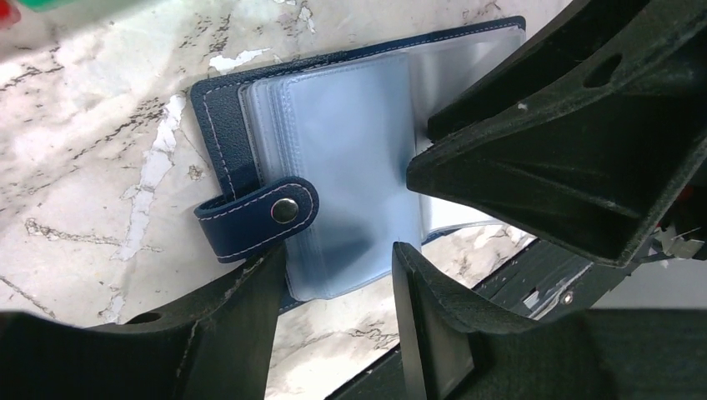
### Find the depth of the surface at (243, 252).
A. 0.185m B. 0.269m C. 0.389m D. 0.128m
D. 0.128m

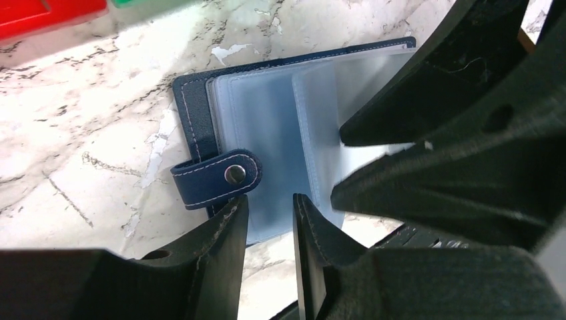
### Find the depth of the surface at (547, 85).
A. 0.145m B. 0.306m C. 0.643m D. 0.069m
D. 0.069m

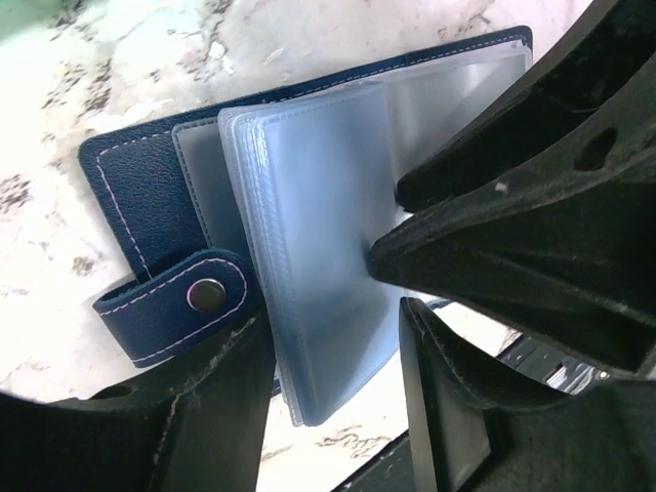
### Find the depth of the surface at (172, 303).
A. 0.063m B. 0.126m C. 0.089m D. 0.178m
B. 0.126m

